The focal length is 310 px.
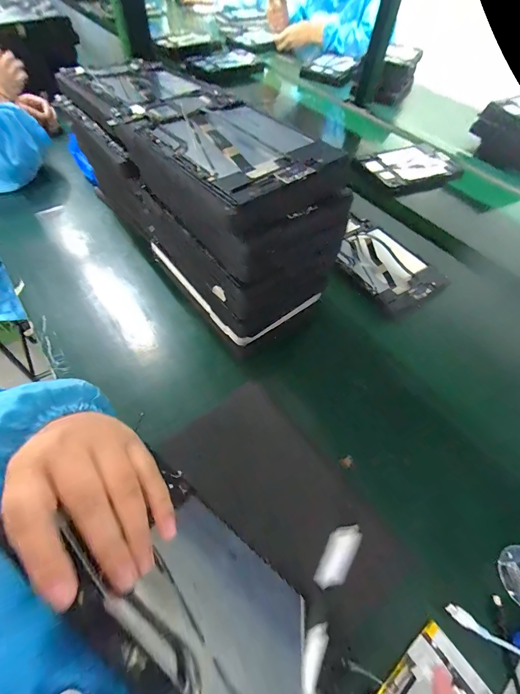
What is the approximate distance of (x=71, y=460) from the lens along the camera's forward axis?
173 millimetres

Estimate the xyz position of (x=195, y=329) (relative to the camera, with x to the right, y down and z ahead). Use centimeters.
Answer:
(-9.9, -2.7, 47.3)

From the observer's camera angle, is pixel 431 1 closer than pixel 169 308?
No

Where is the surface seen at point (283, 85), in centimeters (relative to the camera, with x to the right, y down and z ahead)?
(9.6, -108.0, 127.4)

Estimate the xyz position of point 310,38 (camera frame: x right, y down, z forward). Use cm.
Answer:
(18.8, -114.1, 114.0)

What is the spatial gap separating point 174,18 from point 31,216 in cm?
157.3

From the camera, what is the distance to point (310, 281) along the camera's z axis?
38.5cm

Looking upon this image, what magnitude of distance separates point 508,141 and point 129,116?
91.4 centimetres

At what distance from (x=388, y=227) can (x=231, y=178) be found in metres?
0.548

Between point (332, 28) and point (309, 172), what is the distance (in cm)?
129.0

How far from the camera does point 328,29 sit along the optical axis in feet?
3.625

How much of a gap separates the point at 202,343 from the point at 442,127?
1.887m

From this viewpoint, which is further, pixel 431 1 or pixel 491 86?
pixel 491 86

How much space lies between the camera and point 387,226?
0.709 m

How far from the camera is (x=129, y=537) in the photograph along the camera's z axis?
0.561ft

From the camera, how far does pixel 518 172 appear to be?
0.837 m

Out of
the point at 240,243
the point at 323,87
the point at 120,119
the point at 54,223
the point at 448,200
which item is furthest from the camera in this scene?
the point at 323,87

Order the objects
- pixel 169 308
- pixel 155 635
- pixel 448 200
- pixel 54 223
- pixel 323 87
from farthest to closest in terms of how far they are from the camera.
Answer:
pixel 323 87
pixel 448 200
pixel 54 223
pixel 169 308
pixel 155 635

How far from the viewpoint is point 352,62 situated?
1077 mm

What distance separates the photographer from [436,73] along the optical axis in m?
1.389

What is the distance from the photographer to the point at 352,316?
0.490 metres

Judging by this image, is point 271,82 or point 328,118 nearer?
point 271,82

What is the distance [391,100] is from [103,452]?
4.183 ft
